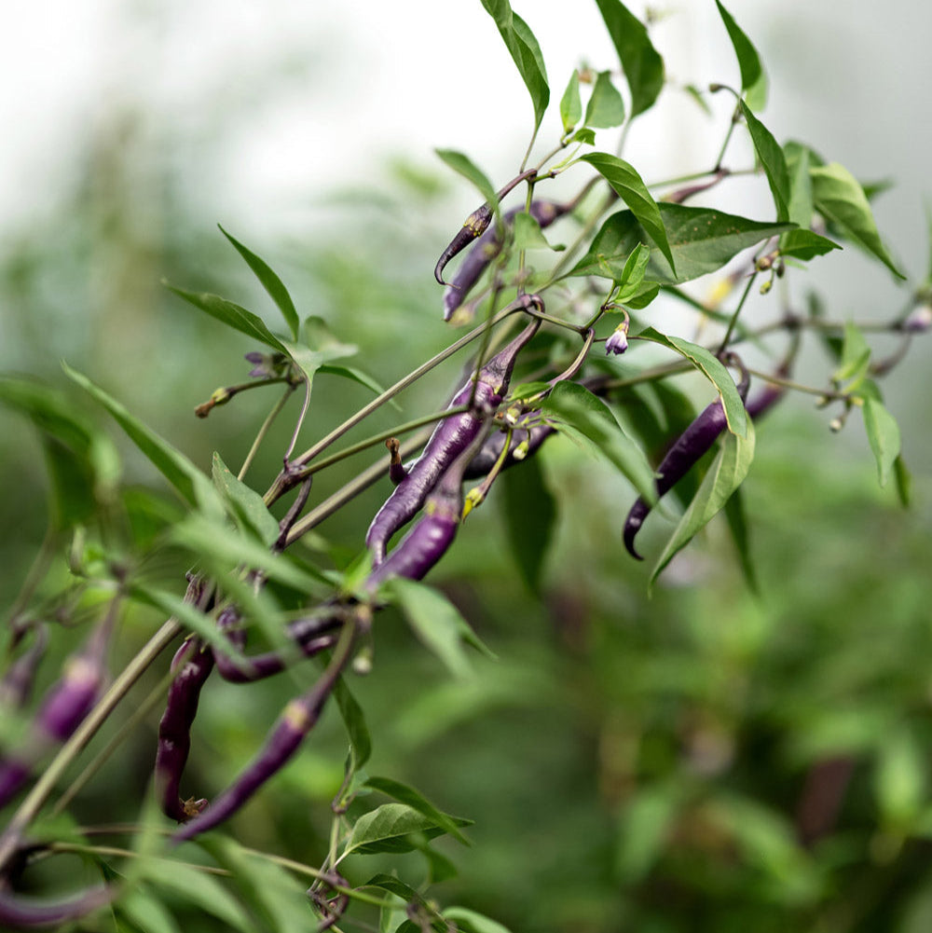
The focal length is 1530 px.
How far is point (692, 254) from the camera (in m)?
0.419
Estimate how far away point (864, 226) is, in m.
0.460
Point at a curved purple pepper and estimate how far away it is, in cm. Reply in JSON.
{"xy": [445, 445], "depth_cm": 38.1}
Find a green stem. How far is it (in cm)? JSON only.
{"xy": [381, 400], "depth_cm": 39.0}
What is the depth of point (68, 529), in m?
0.354
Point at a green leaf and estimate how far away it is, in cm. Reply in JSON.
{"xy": [685, 240], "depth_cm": 42.1}
